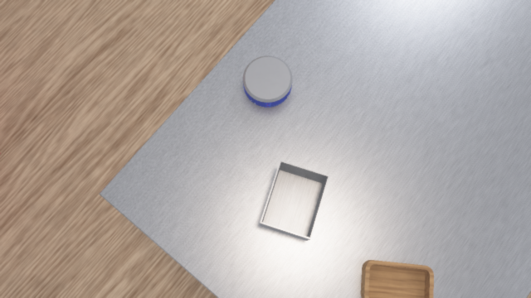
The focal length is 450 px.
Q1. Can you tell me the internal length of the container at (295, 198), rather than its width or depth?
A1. 0.097 m

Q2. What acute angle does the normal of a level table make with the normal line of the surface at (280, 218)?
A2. 0 degrees

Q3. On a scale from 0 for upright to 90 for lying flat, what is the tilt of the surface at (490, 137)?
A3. 90 degrees

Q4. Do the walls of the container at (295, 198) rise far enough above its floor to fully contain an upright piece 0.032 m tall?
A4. yep

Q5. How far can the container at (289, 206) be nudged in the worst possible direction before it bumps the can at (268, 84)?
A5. 0.109 m

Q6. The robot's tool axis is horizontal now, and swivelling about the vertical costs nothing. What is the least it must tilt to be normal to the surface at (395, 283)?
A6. 90 degrees

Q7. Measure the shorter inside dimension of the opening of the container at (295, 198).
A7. 0.075 m

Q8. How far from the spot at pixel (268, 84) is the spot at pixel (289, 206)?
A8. 0.207 m

